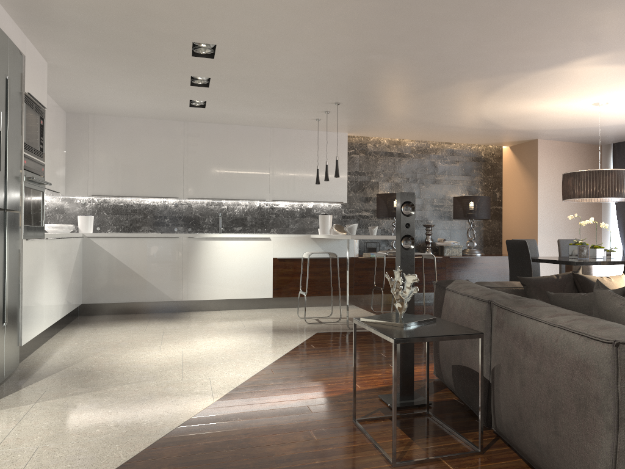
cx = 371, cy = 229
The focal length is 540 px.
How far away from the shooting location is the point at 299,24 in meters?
3.81

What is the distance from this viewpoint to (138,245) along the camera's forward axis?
6.65 m

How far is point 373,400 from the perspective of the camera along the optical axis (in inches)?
129

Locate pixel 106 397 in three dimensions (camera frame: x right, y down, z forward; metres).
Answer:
(-1.63, 1.03, 3.30)

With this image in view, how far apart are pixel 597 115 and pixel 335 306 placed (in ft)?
13.8

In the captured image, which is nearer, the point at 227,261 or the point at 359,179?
the point at 227,261

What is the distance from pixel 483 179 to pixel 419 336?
702cm

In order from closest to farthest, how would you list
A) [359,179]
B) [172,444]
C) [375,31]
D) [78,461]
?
[78,461] < [172,444] < [375,31] < [359,179]

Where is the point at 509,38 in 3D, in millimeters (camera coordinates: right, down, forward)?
(1041, -1440, 4049)

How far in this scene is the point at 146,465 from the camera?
2.35 metres

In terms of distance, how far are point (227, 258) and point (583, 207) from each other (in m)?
5.59

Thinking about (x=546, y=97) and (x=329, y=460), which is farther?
(x=546, y=97)

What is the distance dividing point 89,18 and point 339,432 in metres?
3.23

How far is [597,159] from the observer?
8792 millimetres

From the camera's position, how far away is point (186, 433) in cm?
272

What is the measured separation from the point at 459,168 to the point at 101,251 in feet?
18.0

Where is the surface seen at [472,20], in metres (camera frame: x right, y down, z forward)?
(0.70, -1.45, 3.72)

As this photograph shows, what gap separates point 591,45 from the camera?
4193 mm

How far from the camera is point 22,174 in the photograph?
13.3 ft

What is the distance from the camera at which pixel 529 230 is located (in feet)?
27.8

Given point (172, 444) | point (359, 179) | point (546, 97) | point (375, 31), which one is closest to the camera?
point (172, 444)

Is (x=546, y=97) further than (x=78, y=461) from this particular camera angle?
Yes

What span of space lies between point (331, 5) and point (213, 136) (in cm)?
425
